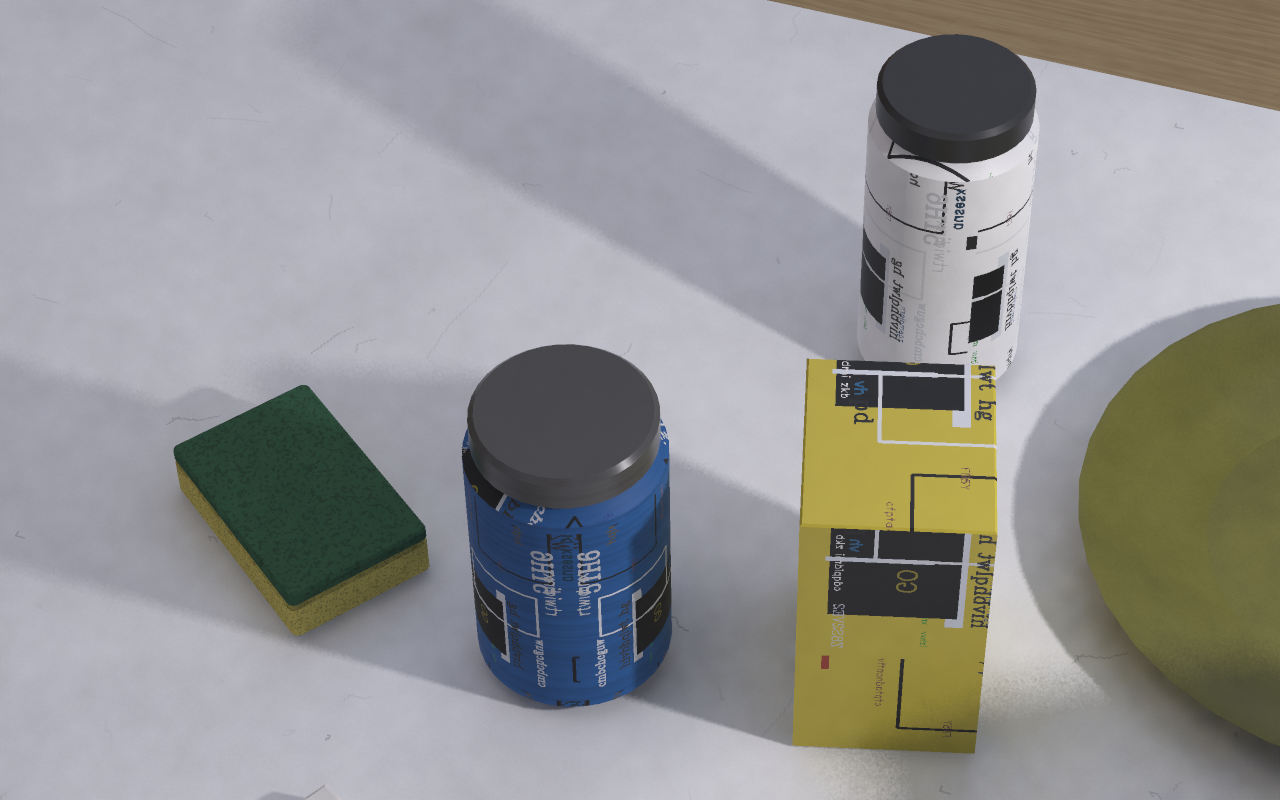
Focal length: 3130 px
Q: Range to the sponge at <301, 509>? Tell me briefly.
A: The sponge at <301, 509> appears at a camera distance of 46.2 inches.
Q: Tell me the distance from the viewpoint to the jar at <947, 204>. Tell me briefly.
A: The range from the camera to the jar at <947, 204> is 45.4 inches.
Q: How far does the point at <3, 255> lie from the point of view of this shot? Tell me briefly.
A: From the viewpoint of this photo, the point at <3, 255> is 51.3 inches away.
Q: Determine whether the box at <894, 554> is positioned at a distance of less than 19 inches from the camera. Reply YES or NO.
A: NO
